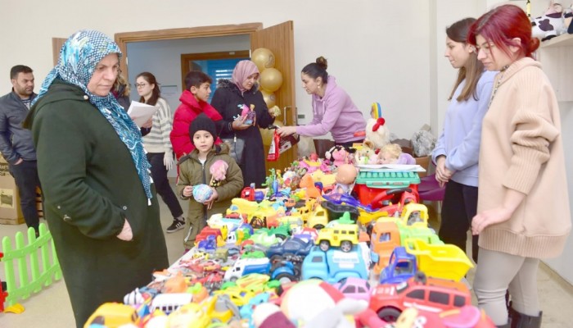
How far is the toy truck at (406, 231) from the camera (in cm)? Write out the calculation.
Edge pixels: (374, 272), (442, 241)
Physical size ~ 23.6 cm
Apparent size = sqrt((442 - 374)**2 + (272 - 241)**2) = 75 px
Focal length ~ 450 px
Distance = focal length * physical size / apparent size = 450 * 23.6 / 75 = 141.6 cm
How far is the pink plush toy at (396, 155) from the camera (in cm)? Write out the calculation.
Edge pixels: (377, 158), (415, 159)
Physical size ~ 20.5 cm
Apparent size = sqrt((415 - 377)**2 + (159 - 158)**2) = 38 px
Distance = focal length * physical size / apparent size = 450 * 20.5 / 38 = 242.8 cm
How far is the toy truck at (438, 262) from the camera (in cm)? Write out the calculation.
Edge pixels: (408, 252), (473, 264)
Physical size ~ 17.7 cm
Apparent size = sqrt((473 - 408)**2 + (264 - 252)**2) = 66 px
Distance = focal length * physical size / apparent size = 450 * 17.7 / 66 = 120.7 cm
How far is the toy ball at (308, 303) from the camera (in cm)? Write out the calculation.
Edge pixels: (283, 312), (332, 285)
Physical size ~ 12.3 cm
Apparent size = sqrt((332 - 283)**2 + (312 - 285)**2) = 56 px
Distance = focal length * physical size / apparent size = 450 * 12.3 / 56 = 98.8 cm
